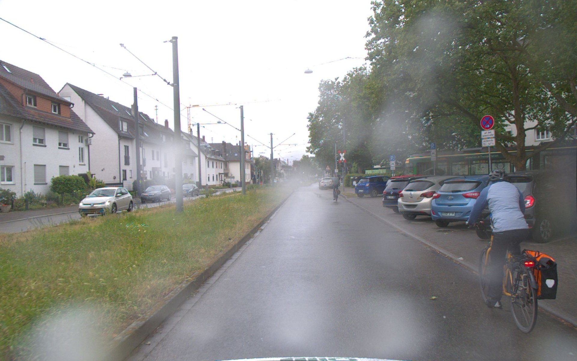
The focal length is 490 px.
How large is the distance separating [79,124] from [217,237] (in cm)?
3998

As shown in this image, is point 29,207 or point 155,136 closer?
point 29,207

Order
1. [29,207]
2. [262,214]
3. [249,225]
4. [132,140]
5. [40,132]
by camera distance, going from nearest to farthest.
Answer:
[249,225], [262,214], [29,207], [40,132], [132,140]

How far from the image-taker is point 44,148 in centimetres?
3937

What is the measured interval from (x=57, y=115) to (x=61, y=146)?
8.55 feet

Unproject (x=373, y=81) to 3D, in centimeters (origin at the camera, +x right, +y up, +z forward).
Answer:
(552, 626, 3334)

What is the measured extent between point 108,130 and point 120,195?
31410 millimetres

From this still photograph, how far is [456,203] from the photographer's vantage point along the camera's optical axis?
45.5 feet

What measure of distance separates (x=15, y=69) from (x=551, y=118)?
43342 millimetres

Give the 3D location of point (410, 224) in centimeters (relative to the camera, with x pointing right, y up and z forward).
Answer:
(393, -149, 1626)

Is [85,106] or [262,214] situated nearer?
[262,214]

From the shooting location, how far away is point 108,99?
7122 cm

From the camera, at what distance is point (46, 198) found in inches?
1425

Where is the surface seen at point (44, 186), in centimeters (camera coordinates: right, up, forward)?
(-2008, -66, 3908)

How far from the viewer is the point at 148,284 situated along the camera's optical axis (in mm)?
6220

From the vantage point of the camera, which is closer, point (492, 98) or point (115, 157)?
point (492, 98)

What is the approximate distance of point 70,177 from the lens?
39.2 metres

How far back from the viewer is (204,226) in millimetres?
12957

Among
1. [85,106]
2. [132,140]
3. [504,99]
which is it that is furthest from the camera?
[132,140]

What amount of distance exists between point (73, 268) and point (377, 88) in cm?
2439

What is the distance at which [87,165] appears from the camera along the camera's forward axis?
46836 mm

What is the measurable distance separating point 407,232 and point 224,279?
26.2 feet

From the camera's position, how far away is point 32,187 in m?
37.4
